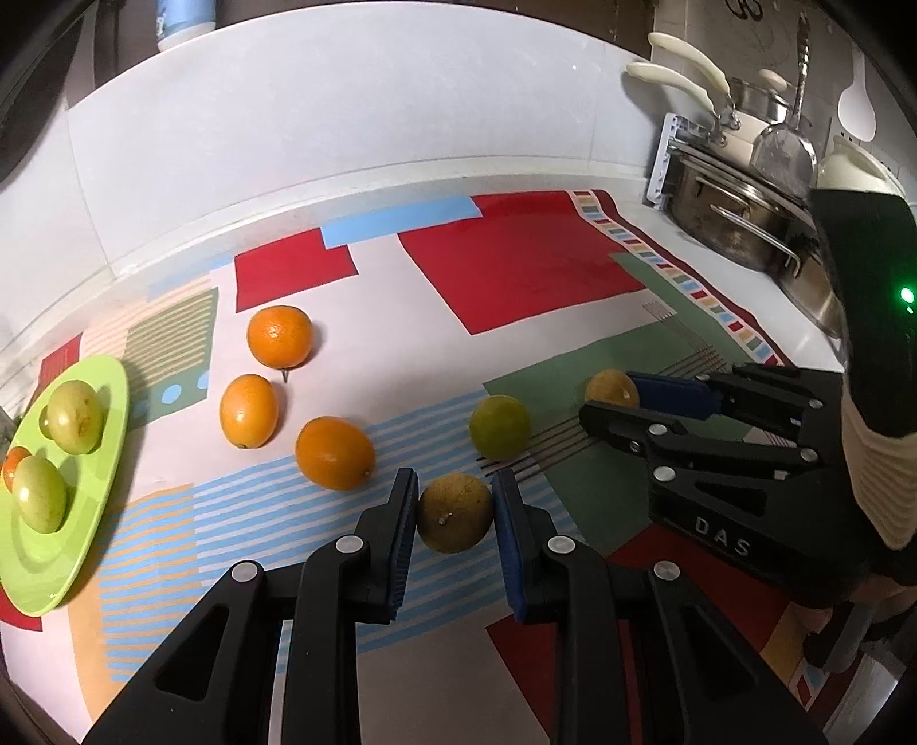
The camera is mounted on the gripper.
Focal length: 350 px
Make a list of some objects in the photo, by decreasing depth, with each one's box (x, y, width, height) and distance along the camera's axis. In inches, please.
1. orange fruit: [246, 305, 66, 66], 6.8 in
2. green lime: [469, 395, 62, 66], 5.7 in
3. orange fruit: [219, 374, 60, 75], 5.7 in
4. orange fruit: [295, 417, 80, 74], 5.2 in
5. yellow-green fruit: [417, 473, 76, 81], 4.1 in

